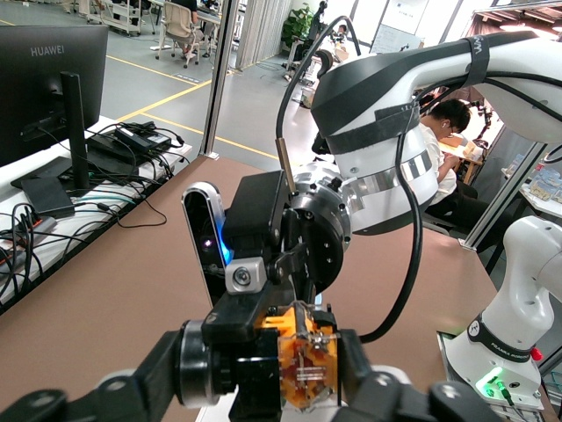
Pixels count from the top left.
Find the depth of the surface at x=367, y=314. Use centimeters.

93.3 centimeters

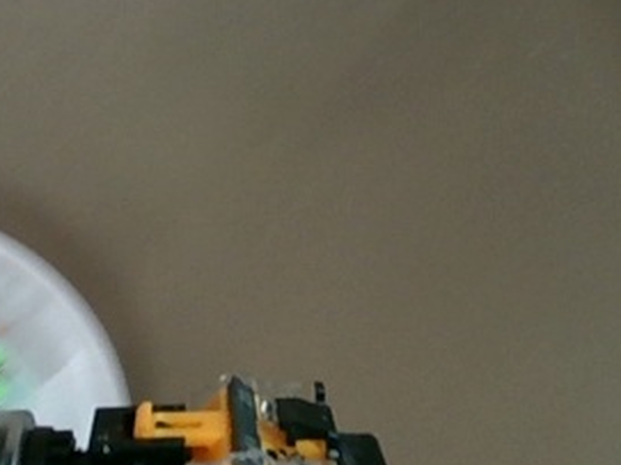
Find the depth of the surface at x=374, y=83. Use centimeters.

35.6 centimeters

